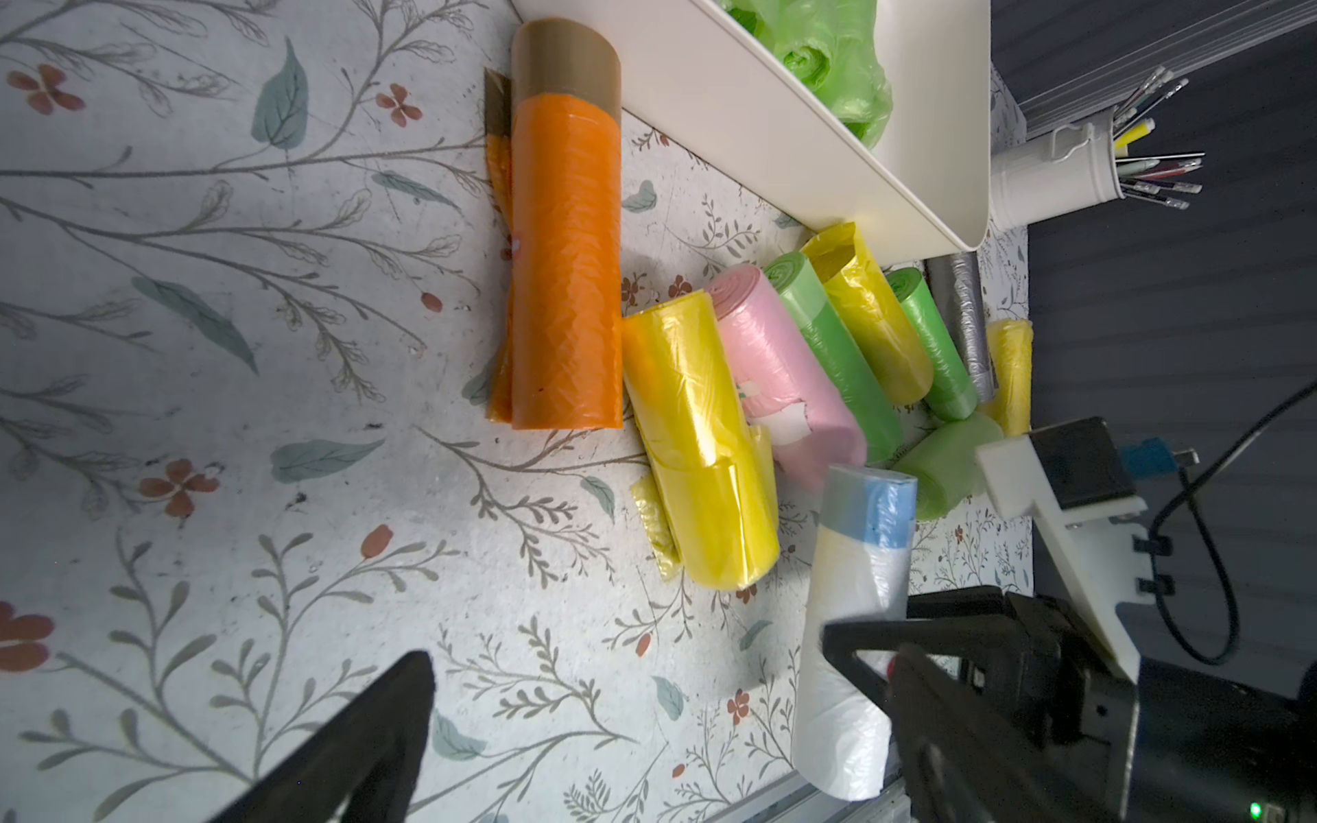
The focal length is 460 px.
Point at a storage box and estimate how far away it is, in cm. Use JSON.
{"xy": [706, 84], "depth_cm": 20.5}
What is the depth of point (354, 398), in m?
0.160
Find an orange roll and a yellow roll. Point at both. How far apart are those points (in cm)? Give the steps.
Orange roll: at (564, 347), depth: about 16.9 cm
Yellow roll: at (852, 278), depth: about 28.0 cm
Offset across the image: about 16.2 cm
Depth offset = 28.0 - 16.9 = 11.1 cm
Straight-line distance = sqrt(offset across the image^2 + depth offset^2) = sqrt(16.2^2 + 11.1^2) = 19.6 cm
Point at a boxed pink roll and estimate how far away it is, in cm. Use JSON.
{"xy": [789, 392], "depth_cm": 23.9}
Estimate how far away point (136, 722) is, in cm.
12.6
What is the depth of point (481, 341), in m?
0.188
